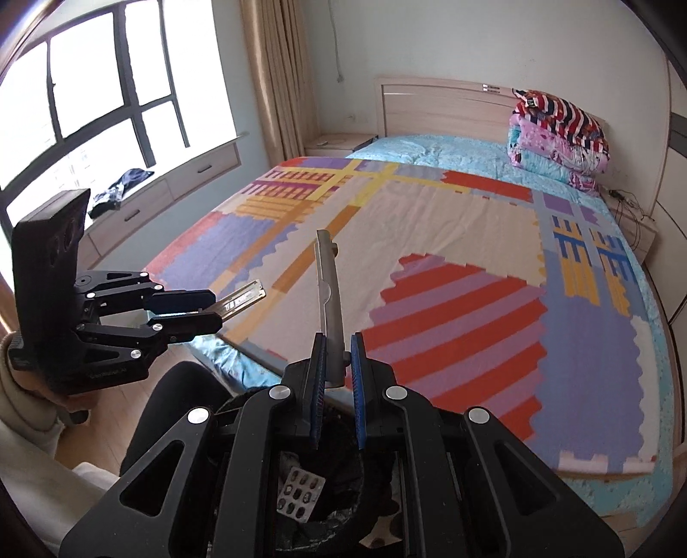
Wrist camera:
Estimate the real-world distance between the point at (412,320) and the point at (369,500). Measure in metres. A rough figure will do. 0.21
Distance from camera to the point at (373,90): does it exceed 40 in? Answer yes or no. yes
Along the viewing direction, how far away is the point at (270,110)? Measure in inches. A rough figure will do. 59
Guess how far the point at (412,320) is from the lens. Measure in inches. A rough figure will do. 10
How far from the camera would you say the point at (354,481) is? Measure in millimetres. 240
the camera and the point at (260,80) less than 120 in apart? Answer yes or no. yes
